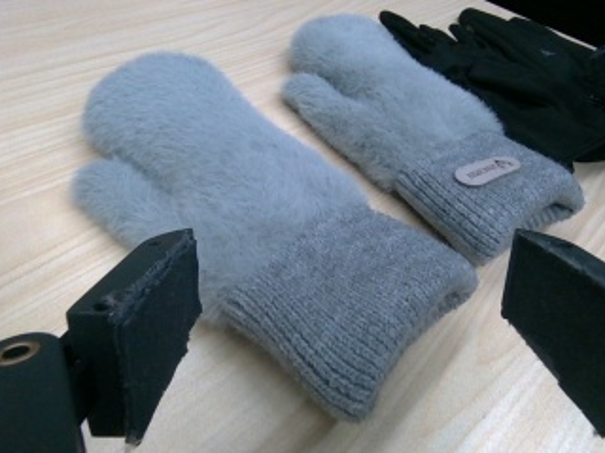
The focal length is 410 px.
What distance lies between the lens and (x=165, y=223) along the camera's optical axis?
178 mm

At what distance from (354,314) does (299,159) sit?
0.093 metres

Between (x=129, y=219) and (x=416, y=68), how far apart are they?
19.7cm

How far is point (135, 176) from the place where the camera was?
7.81 inches

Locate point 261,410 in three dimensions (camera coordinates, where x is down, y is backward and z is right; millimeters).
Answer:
(66, -146, -14)

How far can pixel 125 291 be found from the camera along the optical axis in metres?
0.071

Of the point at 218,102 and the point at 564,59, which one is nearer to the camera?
the point at 218,102

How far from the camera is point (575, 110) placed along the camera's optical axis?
0.279 meters

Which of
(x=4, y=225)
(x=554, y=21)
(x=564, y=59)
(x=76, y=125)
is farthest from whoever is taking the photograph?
(x=554, y=21)

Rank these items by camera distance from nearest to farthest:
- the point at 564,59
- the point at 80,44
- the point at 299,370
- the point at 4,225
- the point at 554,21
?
the point at 299,370
the point at 4,225
the point at 80,44
the point at 564,59
the point at 554,21

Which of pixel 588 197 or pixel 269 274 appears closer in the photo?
pixel 269 274

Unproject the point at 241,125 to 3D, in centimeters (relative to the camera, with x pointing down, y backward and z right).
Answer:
(-5.2, -21.2, -3.1)

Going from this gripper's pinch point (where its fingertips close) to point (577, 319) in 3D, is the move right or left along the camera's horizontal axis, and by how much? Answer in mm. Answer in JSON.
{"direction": "right", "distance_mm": 37}

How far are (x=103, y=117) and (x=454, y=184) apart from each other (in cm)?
17.9

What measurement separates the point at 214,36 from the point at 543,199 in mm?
265

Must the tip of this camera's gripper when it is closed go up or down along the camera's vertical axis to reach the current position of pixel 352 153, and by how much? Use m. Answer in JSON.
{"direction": "up", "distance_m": 0.050}

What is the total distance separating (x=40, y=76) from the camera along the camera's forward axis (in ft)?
0.870

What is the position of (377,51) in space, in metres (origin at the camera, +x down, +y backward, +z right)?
(-0.117, -0.272, 0.050)

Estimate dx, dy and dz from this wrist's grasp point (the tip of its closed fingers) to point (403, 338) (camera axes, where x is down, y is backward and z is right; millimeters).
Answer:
(29, -20, 20)

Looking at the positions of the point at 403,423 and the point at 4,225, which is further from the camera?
the point at 4,225

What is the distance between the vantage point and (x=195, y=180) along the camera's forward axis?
0.188 metres

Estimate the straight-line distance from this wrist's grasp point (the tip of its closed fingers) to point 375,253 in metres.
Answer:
0.047

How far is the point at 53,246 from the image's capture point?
183mm

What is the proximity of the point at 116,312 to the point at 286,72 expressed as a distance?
0.268 meters

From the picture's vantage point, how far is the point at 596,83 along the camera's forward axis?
31.7cm

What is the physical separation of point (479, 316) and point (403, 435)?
6.5 centimetres

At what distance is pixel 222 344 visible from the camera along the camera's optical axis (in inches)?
6.33
